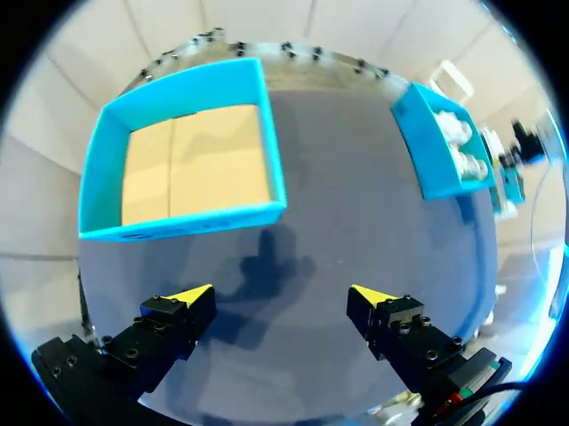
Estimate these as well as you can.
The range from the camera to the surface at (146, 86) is 9.1 in.
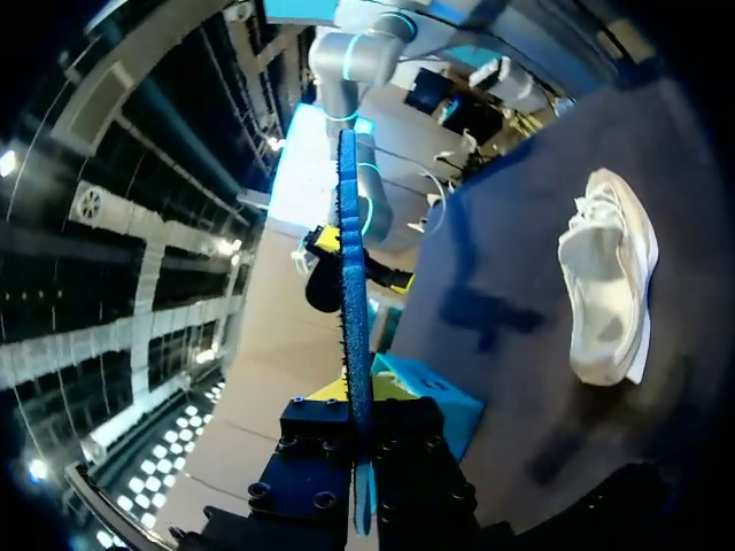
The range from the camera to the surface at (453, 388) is 18.7 in.
